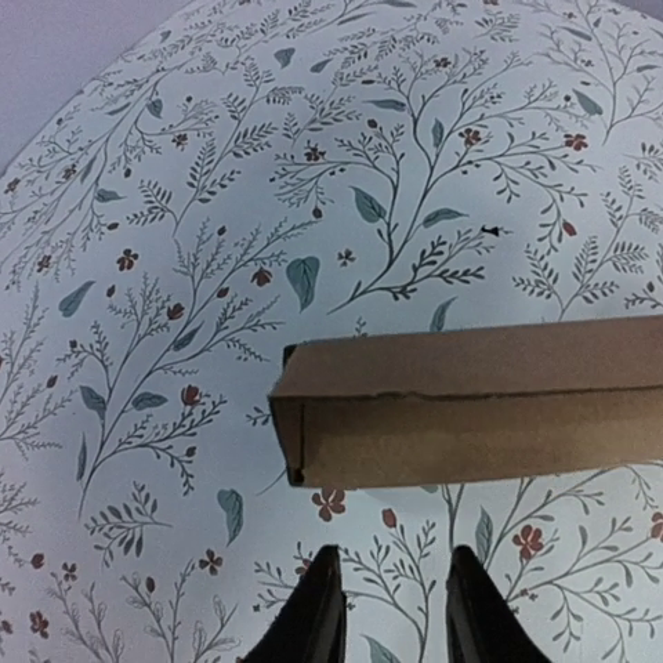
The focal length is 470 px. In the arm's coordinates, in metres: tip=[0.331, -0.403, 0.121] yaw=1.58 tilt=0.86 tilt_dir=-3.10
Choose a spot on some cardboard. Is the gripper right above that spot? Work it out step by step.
Cardboard: pixel (565, 397)
Going straight down, the gripper lands at: (404, 546)
Gap right in the picture ≈ 0.034 m
Gap up in the picture ≈ 0.034 m
Picture right, in the arm's axes = (cos(yaw), sin(yaw)) = (cos(1.58), sin(1.58)) = (-0.009, 1.000)
Picture up, in the arm's axes = (-sin(yaw), cos(yaw)) = (-1.000, -0.009)
Move = gap right × picture right + gap up × picture up = 0.034 × (-0.009, 1.000) + 0.034 × (-1.000, -0.009) = (-0.034, 0.034) m
New position = tip + move = (0.331, -0.403) + (-0.034, 0.034) = (0.297, -0.369) m
Length of the move = √((-0.034)² + 0.034²) = 0.048 m
Lined up (within 0.02 m)? 0.048 ≥ 0.02, so no
